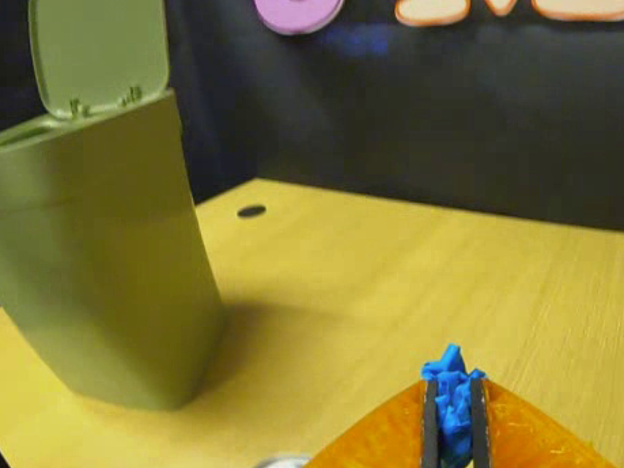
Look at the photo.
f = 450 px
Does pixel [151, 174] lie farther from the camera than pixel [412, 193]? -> Nope
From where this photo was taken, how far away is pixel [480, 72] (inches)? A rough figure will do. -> 23 in
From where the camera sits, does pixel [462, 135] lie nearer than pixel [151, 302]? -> Nope
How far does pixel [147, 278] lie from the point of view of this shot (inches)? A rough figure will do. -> 13 in
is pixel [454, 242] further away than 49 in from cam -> Nope
